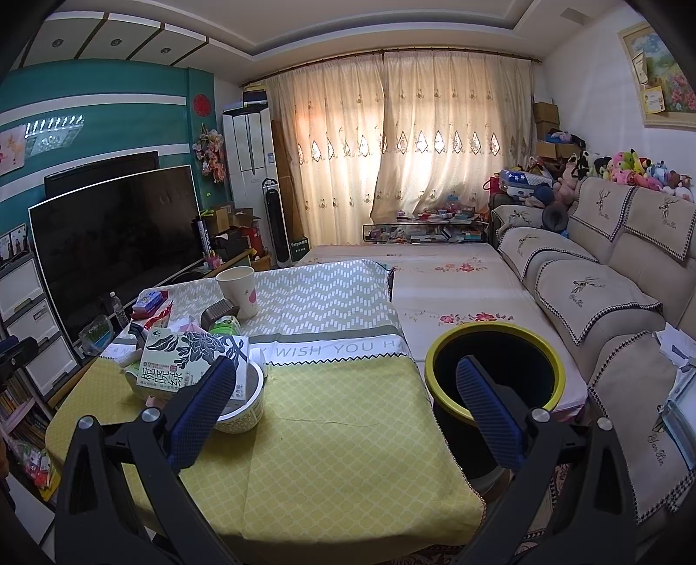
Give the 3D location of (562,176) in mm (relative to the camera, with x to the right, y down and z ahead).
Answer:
(1973, -989, 1691)

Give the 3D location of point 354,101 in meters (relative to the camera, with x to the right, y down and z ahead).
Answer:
(0.091, -1.972, 2.396)

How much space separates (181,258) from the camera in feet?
6.058

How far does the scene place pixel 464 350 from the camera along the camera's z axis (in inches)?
17.54

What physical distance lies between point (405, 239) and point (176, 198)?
2.141 metres

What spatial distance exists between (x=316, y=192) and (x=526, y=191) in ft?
7.218

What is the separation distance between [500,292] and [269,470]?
5.330 ft

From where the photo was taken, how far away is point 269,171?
2539 millimetres

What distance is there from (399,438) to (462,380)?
17.0 cm

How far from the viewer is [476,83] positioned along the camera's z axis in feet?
6.427

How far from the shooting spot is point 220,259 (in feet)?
6.706

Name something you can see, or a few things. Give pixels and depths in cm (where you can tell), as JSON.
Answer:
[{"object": "yellow-rimmed black bin", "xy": [493, 370]}, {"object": "sofa", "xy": [609, 299]}, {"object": "floral box", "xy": [191, 363], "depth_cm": 22.6}]

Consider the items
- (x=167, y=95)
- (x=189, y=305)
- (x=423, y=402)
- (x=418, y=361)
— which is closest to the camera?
(x=423, y=402)

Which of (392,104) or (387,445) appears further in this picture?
(392,104)

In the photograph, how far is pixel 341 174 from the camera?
2.792m

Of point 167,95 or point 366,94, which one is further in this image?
point 366,94

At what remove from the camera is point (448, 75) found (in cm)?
200.6

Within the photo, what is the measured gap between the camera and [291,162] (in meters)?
2.828
